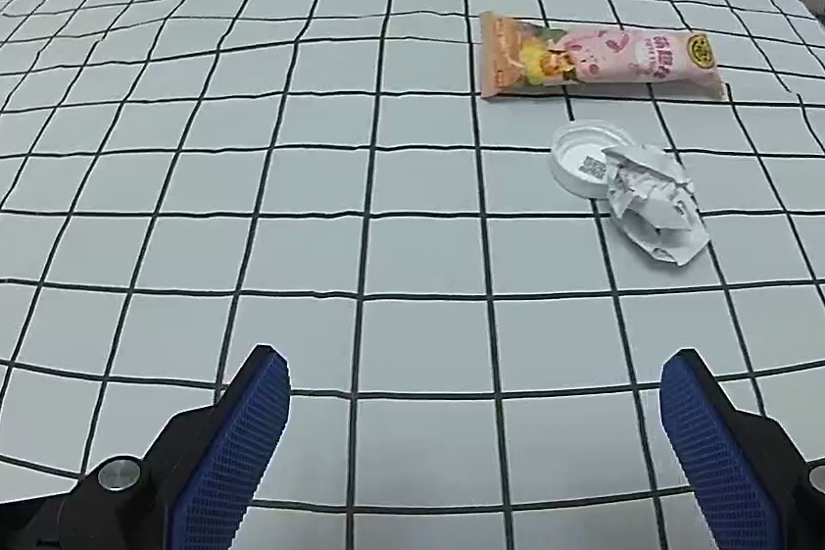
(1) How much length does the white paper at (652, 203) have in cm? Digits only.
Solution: 5.1
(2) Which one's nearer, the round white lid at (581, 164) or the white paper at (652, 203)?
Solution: white paper
